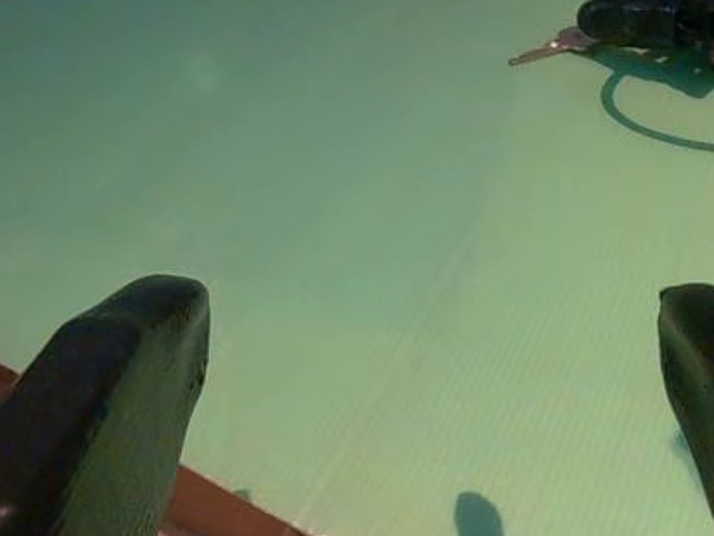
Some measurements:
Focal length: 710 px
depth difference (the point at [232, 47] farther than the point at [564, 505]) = 20.7 cm
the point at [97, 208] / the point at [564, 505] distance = 25.4 cm
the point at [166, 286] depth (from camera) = 9.3 cm
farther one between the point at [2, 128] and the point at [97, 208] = The point at [2, 128]
